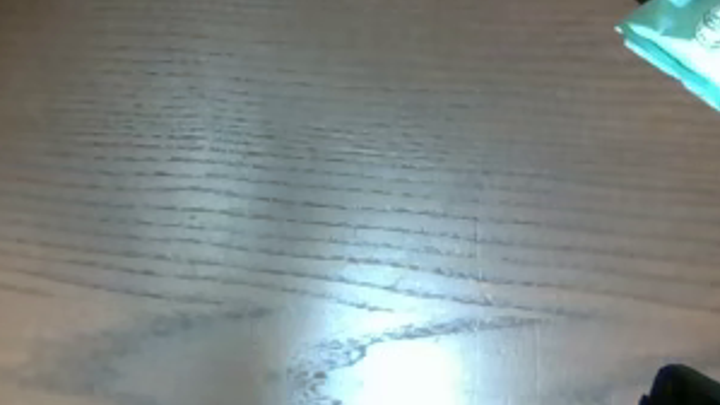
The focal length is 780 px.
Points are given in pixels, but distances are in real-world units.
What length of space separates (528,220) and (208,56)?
130mm

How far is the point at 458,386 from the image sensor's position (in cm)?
32.4

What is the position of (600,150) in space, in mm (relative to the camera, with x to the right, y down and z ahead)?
(83, -19, 287)

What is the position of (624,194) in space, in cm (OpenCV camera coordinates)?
(9.3, -0.4, 29.4)

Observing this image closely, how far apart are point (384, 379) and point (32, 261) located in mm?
147

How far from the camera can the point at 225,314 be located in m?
0.31

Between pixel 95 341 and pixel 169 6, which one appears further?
pixel 95 341

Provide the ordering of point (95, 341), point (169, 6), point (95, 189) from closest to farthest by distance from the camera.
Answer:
point (169, 6), point (95, 189), point (95, 341)

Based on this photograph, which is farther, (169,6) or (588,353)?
(588,353)

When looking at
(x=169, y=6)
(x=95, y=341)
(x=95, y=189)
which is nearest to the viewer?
(x=169, y=6)

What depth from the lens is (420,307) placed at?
0.31 metres

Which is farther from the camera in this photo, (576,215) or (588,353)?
(588,353)

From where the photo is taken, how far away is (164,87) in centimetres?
27.2

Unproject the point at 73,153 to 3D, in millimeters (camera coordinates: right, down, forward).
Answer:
(-107, -18, 280)

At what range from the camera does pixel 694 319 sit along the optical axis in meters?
0.32

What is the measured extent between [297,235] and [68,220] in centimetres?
8.8

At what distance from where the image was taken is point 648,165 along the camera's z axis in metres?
0.29

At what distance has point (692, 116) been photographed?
0.28 m

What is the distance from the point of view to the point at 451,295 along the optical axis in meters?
0.31

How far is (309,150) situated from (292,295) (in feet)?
0.20

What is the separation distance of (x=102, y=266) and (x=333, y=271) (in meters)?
0.09

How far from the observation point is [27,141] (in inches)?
10.94

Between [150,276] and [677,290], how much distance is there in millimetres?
198
